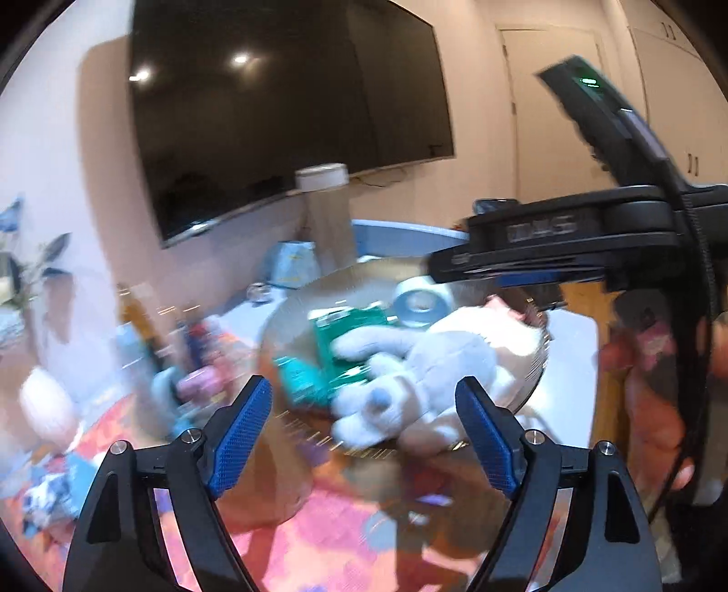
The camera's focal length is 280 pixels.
From where the picture was taken, the spot at pixel <599, 310> is about 144.2 cm away.
Taking depth into account, the green packet at <329, 327> and the plush toy at <432, 374> are 13.8 cm apart.
The plush toy at <432, 374> appears at a camera distance of 19.9 cm.
